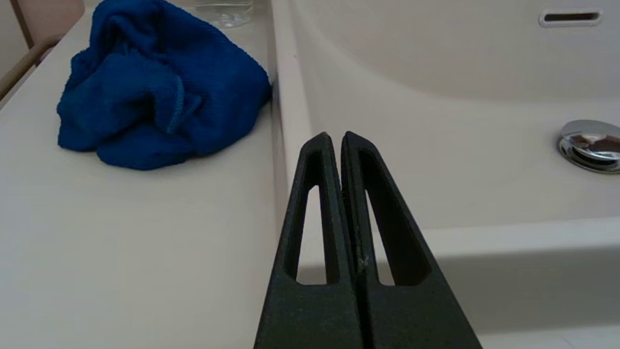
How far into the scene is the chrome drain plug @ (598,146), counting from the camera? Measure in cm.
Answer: approximately 42.2 cm
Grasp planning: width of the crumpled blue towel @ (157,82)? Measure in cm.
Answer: approximately 13.9 cm
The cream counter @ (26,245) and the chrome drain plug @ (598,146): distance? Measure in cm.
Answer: approximately 47.5 cm
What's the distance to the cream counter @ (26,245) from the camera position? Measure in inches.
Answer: approximately 10.1 in
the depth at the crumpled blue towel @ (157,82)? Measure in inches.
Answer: approximately 10.5 in
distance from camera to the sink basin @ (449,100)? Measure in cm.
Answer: approximately 49.2 cm
